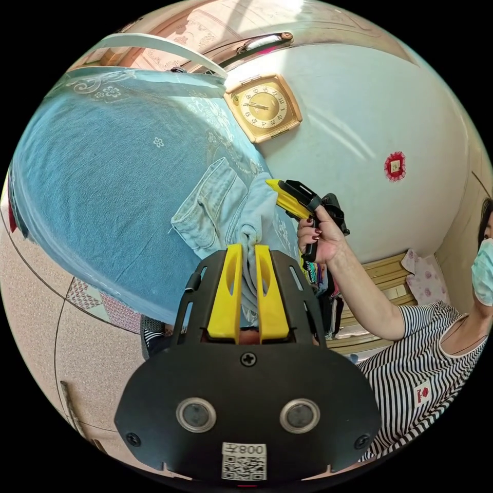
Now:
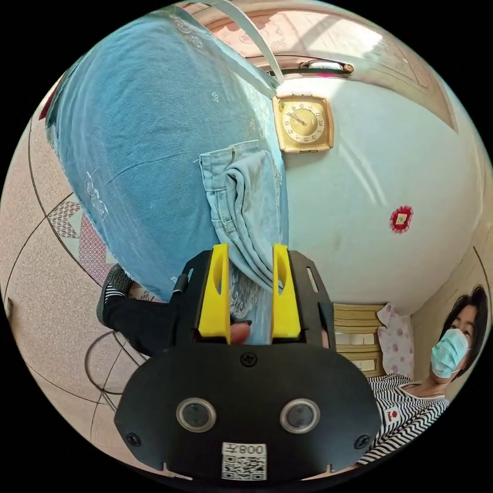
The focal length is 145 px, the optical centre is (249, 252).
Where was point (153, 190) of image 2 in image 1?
[148, 281]
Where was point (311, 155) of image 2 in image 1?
[284, 135]
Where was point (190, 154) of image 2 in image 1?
[161, 228]
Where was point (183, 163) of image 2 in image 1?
[159, 241]
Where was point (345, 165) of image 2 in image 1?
[321, 132]
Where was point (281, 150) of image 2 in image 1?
[253, 143]
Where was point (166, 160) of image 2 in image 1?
[144, 251]
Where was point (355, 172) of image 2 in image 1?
[334, 136]
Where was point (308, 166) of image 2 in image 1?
[285, 146]
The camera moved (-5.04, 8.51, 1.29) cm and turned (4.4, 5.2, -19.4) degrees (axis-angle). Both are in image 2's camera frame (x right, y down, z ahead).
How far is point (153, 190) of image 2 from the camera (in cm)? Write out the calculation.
Match in image 1: (148, 281)
Lens distortion: too large to triangulate
Estimated depth ≈ 16.0 cm
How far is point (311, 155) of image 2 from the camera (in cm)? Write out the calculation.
Match in image 1: (284, 135)
Lens distortion: too large to triangulate
Estimated depth ≈ 95.3 cm
